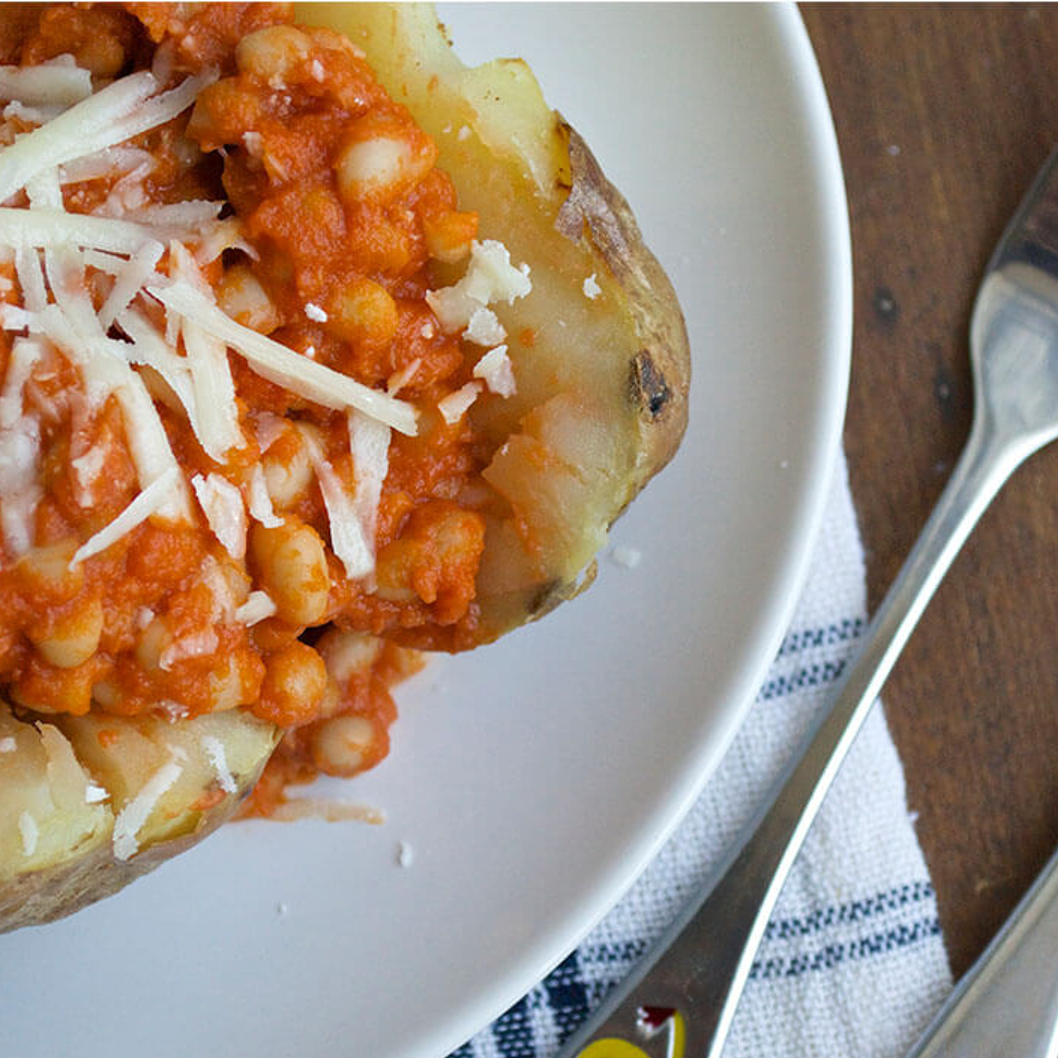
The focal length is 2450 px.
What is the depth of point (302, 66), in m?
0.24
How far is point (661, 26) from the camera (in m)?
0.29
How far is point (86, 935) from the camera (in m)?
0.27
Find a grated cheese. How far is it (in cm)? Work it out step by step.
Position in the image: (284, 362)
Edge pixels: (147, 290), (414, 431)
Size in the image = sqrt((414 - 147)^2 + (431 - 290)^2) = 302 px
Real size: about 2.9 cm
Distance from the camera = focal length * real size / size in the image = 2450 * 2.9 / 302 = 23.5 cm
